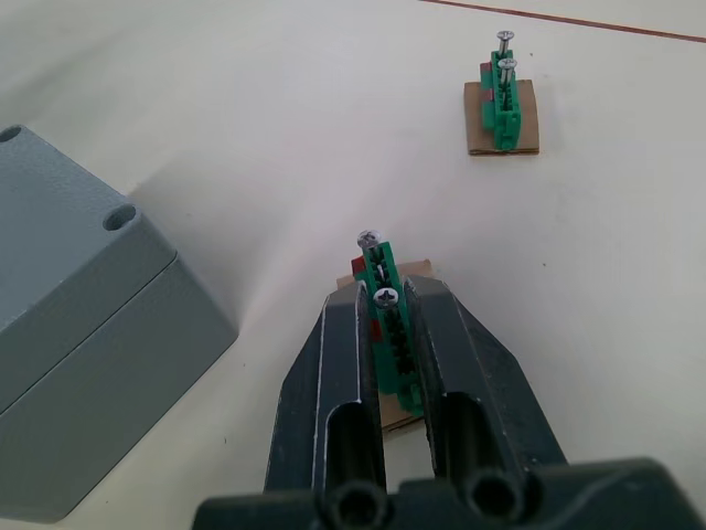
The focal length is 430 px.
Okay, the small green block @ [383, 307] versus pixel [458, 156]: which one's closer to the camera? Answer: The small green block @ [383, 307].
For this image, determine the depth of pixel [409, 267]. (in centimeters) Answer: 13.8 centimeters.
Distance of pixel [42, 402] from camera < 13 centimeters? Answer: Yes.
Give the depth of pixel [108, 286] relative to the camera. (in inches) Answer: 3.6 inches.
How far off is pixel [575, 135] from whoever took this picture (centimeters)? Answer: 16.9 centimeters.
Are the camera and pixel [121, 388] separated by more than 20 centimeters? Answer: No.
